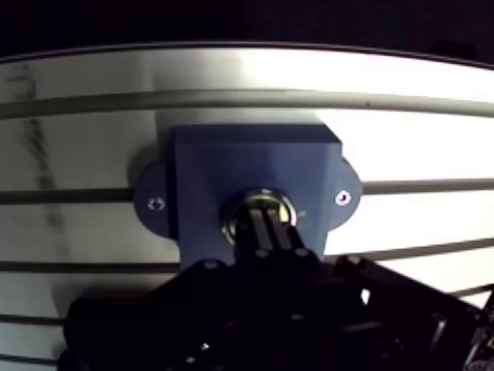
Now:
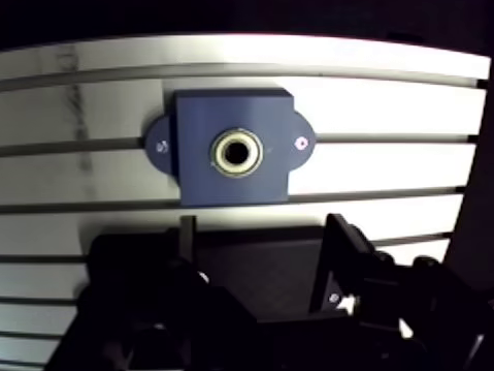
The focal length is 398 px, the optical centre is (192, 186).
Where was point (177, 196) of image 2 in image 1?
[177, 260]
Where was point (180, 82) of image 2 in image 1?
[182, 114]
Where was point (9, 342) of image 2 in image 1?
out of view
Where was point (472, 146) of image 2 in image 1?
out of view
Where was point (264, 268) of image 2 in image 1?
hidden
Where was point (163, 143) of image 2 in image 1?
[158, 199]
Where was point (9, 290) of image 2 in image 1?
out of view
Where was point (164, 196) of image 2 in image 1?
[159, 259]
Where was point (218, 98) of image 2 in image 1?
[234, 144]
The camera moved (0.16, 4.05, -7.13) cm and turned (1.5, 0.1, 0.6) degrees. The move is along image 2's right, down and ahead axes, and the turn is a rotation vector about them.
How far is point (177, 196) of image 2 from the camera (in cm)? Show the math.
Same point in image 1: (177, 260)
Lens distortion: small
With the camera's turn undone = (177, 260) rotated by (-1.5, -0.1, -0.6) degrees = (177, 271)
Parallax in y = 271 - 196 = 75 px
Pixels from centre = 271 - 186 = 85 px
Depth = (focal length × move down - pixels from centre × move ahead) / parallax = (398 × 4.05 - 85 × (-7.13)) / 75 = (1611.9 - (-606.05)) / 75 = 2217.95 / 75 = 29.6 cm
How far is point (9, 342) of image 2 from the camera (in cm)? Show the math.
Same point in image 1: out of view, so can't triangulate
Depth by eye ≈ 36.9 cm
